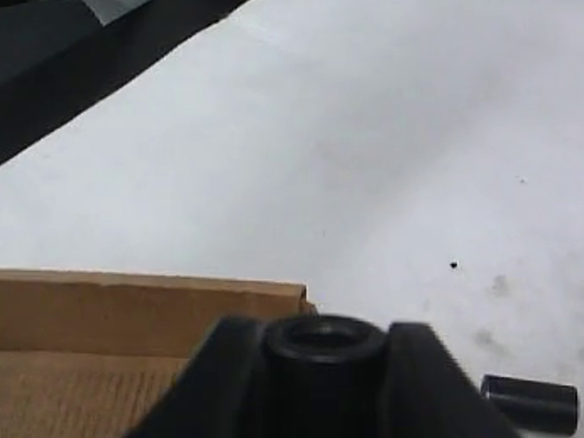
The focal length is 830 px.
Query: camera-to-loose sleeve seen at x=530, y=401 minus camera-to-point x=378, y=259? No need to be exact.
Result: -62mm
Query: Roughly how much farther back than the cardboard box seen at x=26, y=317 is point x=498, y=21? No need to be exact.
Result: 168mm
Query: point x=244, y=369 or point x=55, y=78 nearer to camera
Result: point x=244, y=369
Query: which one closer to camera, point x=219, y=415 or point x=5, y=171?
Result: point x=219, y=415
